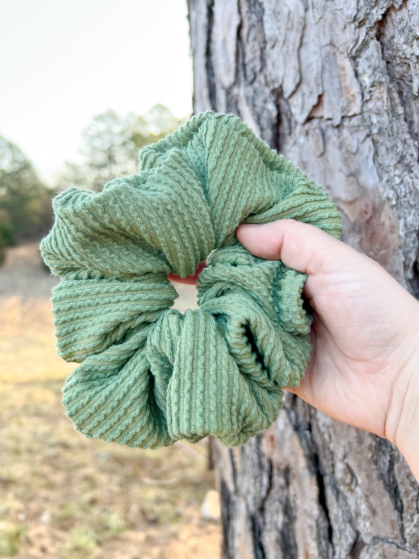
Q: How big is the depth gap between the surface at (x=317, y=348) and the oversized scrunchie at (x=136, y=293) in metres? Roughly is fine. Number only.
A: 0.04
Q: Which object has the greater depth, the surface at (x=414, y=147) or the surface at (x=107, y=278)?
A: surface at (x=414, y=147)
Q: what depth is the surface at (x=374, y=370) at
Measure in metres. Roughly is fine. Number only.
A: 0.23
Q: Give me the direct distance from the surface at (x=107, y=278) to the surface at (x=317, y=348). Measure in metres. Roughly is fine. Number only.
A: 0.12
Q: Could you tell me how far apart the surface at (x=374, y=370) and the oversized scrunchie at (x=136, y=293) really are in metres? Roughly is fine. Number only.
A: 0.13
